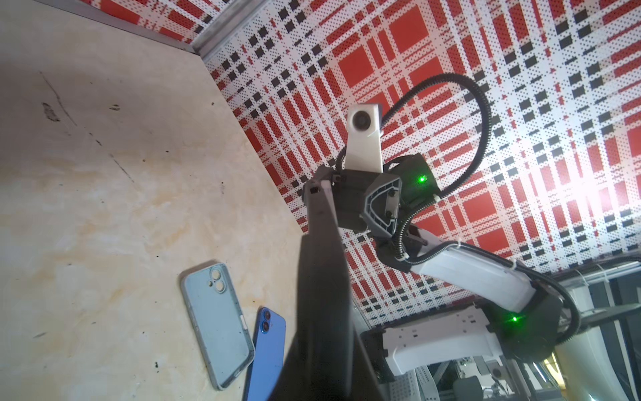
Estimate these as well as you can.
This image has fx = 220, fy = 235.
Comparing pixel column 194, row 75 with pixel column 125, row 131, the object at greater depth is pixel column 194, row 75.
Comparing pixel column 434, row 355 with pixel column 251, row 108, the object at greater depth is pixel column 251, row 108.
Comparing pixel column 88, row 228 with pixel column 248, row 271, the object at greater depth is pixel column 248, row 271.
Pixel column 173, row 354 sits 264 millimeters from the camera.
